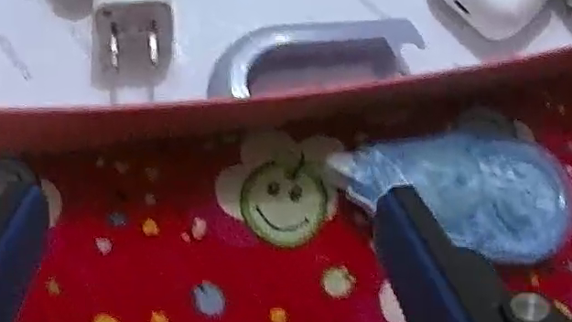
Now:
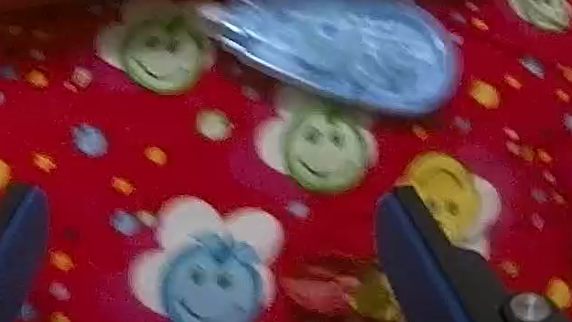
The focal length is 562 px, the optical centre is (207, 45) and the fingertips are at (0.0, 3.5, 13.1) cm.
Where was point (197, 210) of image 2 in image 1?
out of view
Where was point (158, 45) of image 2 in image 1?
[280, 192]
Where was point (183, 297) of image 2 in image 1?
out of view
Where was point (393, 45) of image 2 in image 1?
[517, 193]
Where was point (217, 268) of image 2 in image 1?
out of view
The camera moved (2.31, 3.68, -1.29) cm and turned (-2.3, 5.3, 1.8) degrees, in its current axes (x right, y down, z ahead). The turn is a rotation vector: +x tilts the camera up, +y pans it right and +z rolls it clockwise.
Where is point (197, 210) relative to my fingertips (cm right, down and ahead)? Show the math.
In image 1: out of view, so can't triangulate
Depth ≈ 15.0 cm
Right of the camera ≈ -0.3 cm
Down from the camera ≈ 4.6 cm
Offset = (right, down, depth) - fingertips = (-0.3, 4.6, 15.0) - (0.0, 3.5, 13.1) = (-0.3, 1.1, 1.9) cm
Is that point where the fingertips would close? no
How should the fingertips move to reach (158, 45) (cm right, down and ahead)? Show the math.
In image 1: (280, 192)
Lens distortion: small
With the camera's turn undone = (280, 192) rotated by (2.3, -5.3, -1.8) degrees = (231, 166)
Shift in y = 166 - 45 = 121 px
Pixels from centre = 166 - 45 = 121 px
Depth = (focal length · move down - pixels from centre · move ahead) / shift = (562 · 3.68 - 121 · (-1.29)) / 121 = (2068.16 - (-156.09)) / 121 = 2224.25 / 121 = 18.4 cm
Right of the camera = (x - centre x) · depth / focal length = (158 - 207) · 18.4 / 562 = -1.6 cm
Down from the camera = (y - centre y) · depth / focal length = (45 - 45) · 18.4 / 562 = 0.0 cm
Offset = (right, down, depth) - fingertips = (-1.6, 0.0, 18.4) - (0.0, 3.5, 13.1) = (-1.6, -3.5, 5.3) cm
Is that point where the fingertips would close? no
